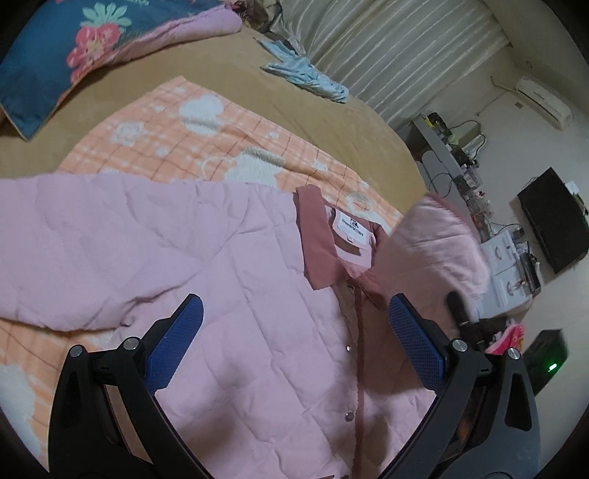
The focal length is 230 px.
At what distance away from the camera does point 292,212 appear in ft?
1.10

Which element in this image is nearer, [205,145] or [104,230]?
[104,230]

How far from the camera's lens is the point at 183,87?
1.202ft

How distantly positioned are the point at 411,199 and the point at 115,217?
92.0cm

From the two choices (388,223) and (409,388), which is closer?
(409,388)

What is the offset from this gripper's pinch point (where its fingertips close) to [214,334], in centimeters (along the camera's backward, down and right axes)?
(-5.9, 5.8, -7.5)

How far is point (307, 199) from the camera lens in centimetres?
35.5

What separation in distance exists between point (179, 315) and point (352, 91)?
2.72 meters

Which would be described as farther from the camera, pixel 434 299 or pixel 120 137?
pixel 120 137

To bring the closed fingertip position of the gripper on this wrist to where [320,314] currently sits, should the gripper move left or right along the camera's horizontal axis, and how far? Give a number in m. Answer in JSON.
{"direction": "right", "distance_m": 0.034}

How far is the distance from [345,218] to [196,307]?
1.080ft

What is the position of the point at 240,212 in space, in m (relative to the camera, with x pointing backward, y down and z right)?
(-0.283, -0.029, -0.068)

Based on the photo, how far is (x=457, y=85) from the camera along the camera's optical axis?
176.2 cm

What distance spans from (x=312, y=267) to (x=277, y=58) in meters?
1.04

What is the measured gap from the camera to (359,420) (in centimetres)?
21.7

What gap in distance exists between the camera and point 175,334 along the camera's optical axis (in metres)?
0.08

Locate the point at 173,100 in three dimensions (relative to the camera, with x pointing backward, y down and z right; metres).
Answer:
(-0.337, -0.261, -0.235)

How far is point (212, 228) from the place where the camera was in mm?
246

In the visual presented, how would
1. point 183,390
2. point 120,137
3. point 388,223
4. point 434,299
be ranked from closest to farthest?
point 183,390
point 434,299
point 120,137
point 388,223

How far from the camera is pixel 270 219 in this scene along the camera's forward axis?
1.005 feet

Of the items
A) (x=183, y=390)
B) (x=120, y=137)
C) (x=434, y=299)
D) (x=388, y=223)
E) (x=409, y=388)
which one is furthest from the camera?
(x=388, y=223)

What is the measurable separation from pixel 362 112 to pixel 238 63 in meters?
0.81

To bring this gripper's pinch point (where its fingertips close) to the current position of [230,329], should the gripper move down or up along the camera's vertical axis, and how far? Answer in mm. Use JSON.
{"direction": "down", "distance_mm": 57}

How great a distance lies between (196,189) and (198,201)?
20mm

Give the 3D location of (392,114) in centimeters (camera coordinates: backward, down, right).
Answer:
(-226.6, -144.7, 118.7)

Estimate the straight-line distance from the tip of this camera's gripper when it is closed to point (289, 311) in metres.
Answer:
0.14

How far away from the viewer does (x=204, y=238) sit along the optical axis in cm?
23.4
